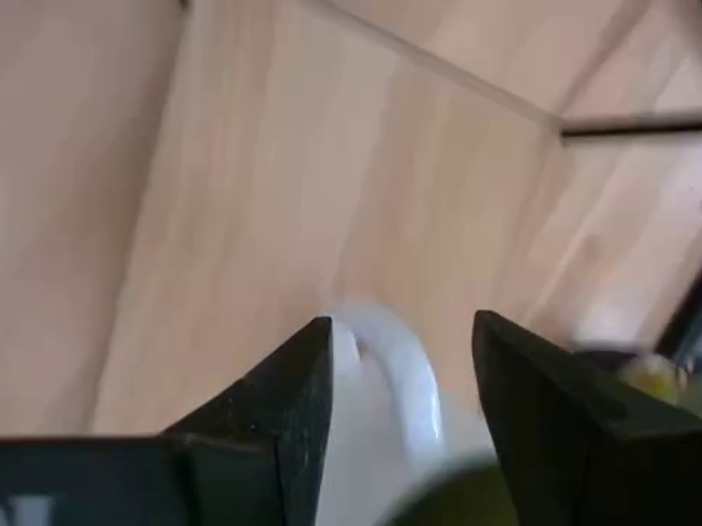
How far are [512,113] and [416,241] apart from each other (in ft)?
0.345

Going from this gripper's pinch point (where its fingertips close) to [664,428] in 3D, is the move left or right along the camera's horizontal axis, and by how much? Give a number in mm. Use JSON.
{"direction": "right", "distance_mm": 28}

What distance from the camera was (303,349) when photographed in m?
0.085

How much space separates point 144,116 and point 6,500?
20.5cm

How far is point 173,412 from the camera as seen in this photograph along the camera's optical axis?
9.29 inches

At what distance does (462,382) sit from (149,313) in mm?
202

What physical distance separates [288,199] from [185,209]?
5.1 cm

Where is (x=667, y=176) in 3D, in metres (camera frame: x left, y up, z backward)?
(-0.254, 0.070, -0.380)

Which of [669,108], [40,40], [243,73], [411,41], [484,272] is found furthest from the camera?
[669,108]

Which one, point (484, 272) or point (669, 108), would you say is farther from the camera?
point (669, 108)

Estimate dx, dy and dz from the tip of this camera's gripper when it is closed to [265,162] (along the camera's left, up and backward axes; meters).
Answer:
(0.052, 0.068, -0.125)

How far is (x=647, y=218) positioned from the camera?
379mm

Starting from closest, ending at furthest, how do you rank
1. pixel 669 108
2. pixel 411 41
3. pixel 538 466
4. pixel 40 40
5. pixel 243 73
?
pixel 538 466
pixel 40 40
pixel 243 73
pixel 411 41
pixel 669 108

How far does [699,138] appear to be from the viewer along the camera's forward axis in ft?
1.283

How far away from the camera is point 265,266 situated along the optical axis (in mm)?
243

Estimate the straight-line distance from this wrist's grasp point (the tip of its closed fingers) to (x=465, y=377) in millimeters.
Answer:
227

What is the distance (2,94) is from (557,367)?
221mm

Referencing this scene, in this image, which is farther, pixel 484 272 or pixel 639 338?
pixel 639 338

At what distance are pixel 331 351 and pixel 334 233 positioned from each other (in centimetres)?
16.4

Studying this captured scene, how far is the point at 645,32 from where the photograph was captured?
339 mm

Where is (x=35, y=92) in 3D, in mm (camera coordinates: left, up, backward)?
(129, 69, -191)

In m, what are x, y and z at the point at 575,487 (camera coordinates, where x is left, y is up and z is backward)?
(-0.031, -0.031, -0.064)

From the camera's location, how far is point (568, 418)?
0.065 metres

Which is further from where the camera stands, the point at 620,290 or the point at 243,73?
the point at 620,290

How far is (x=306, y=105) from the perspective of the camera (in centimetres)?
23.8

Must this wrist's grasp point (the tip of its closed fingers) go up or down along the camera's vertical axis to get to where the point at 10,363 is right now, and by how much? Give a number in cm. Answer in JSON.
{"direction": "down", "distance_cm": 2.5}

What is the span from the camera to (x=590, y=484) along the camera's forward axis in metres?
0.061
